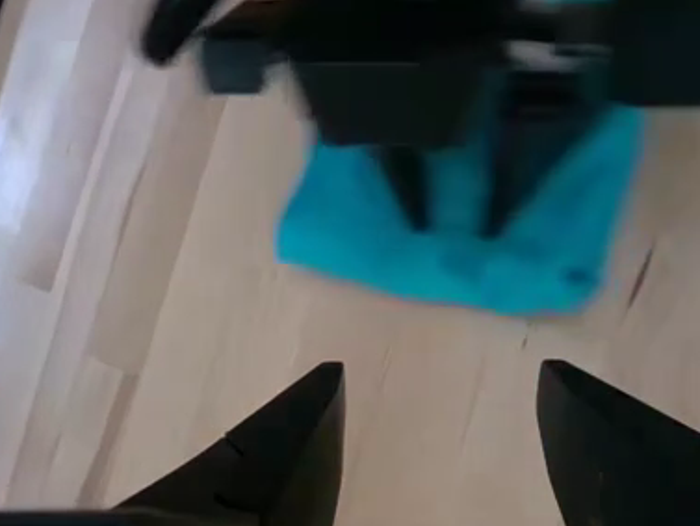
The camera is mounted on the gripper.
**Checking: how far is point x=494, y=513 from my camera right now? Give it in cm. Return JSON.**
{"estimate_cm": 24.5}

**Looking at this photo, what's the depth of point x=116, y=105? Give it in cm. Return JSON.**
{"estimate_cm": 39.6}

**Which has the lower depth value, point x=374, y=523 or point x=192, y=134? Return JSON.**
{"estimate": "point x=374, y=523"}

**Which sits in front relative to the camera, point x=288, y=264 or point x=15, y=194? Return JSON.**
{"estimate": "point x=288, y=264"}

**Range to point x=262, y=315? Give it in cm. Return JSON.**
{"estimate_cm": 31.7}

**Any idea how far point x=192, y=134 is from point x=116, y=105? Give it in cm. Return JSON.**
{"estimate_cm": 7.1}

